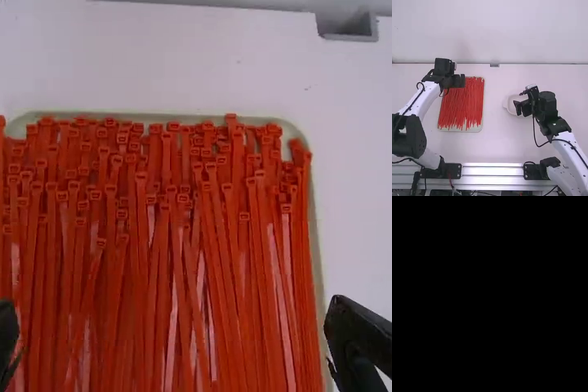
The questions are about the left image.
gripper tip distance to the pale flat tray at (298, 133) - 0.238 m.
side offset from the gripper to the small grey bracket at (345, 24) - 0.186 m to the right.
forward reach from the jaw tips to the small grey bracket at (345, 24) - 0.315 m.
